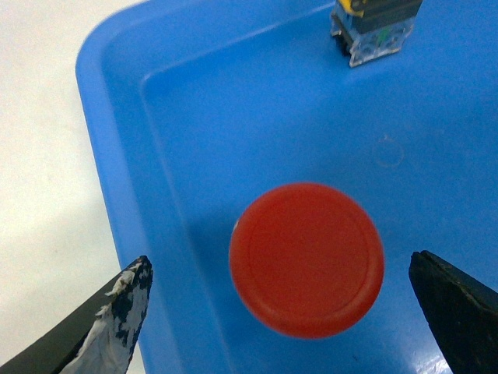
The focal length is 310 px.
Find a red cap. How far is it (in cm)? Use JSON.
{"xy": [306, 257], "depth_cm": 7.8}
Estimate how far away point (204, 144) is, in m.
0.17
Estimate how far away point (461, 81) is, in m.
0.18
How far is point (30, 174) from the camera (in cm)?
18.1
